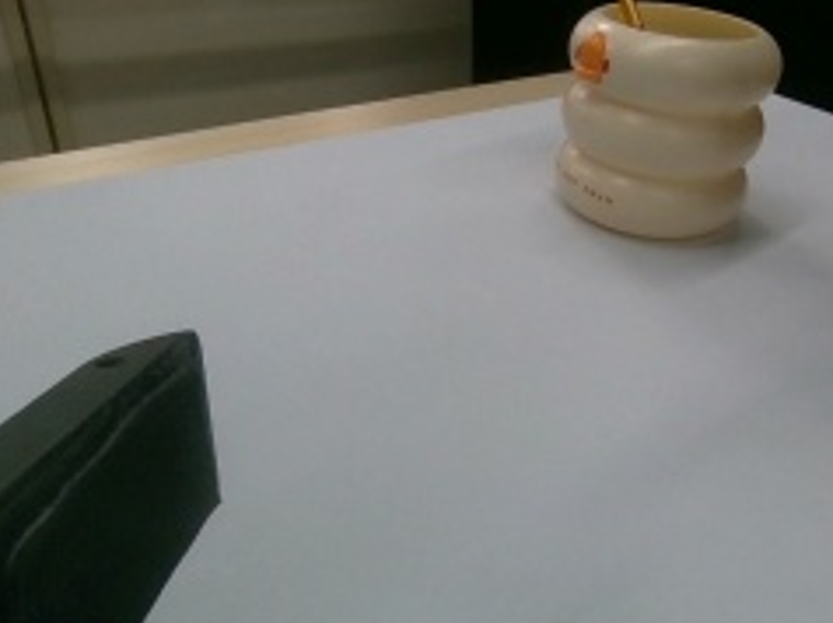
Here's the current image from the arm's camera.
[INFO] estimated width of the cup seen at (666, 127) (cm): 9
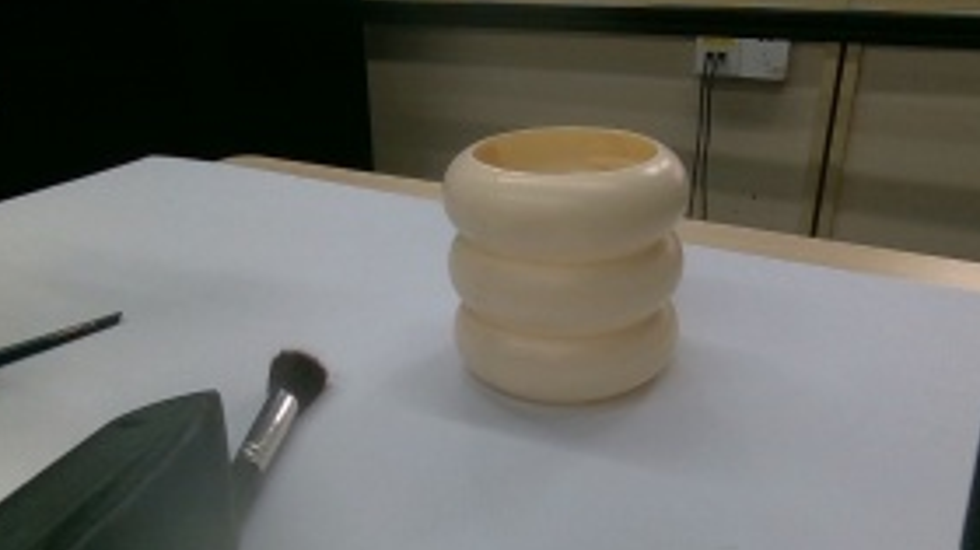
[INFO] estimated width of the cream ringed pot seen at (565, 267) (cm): 10
